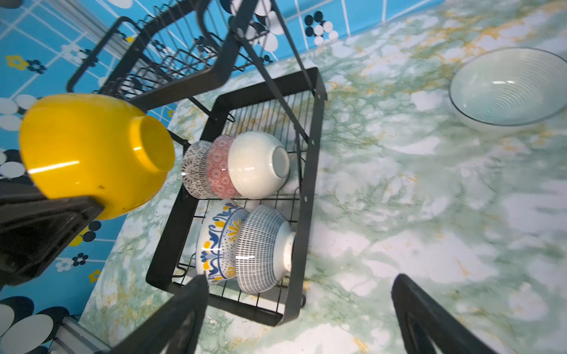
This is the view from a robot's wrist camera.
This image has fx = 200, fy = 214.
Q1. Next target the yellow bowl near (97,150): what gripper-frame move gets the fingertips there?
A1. left 152 mm, then up 35 mm, then forward 79 mm

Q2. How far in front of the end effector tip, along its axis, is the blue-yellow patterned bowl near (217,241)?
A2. 136 mm

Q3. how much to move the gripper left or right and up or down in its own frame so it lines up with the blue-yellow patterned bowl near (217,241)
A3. left 105 mm, then down 107 mm

